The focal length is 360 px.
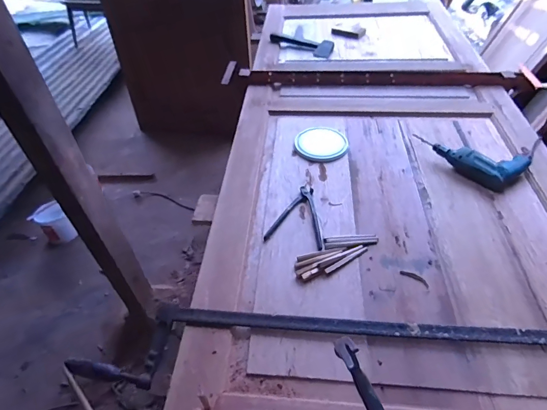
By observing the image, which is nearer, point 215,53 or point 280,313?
point 280,313

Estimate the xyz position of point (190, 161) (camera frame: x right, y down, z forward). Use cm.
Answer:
(-57.8, -30.4, 251.2)

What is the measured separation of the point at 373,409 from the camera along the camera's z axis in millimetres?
481

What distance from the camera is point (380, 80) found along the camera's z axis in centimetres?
142.8

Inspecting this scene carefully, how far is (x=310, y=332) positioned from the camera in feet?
2.387

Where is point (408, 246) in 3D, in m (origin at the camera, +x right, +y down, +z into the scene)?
(0.330, 0.101, 0.876)

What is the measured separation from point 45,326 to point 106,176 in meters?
1.081

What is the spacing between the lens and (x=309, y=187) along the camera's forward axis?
1.022 metres

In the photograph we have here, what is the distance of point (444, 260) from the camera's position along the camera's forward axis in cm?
84.8

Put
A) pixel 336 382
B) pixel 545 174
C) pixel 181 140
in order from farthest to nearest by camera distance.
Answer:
pixel 181 140, pixel 545 174, pixel 336 382

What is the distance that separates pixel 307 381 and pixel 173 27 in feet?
7.626

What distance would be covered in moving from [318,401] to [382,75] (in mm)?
1232

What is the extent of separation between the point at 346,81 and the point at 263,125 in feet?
1.388

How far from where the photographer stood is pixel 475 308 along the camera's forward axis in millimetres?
766

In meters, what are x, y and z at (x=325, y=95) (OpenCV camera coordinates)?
(0.205, -0.428, 1.410)

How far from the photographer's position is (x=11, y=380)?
1552mm

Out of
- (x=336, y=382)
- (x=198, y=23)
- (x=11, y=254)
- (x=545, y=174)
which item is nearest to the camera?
(x=336, y=382)

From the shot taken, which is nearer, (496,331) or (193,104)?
(496,331)

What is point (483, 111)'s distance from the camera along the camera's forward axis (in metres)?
1.276

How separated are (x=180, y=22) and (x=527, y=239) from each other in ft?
7.426

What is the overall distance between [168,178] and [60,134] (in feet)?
4.641

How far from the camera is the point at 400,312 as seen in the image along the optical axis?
2.501 feet

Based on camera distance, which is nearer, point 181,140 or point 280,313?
point 280,313
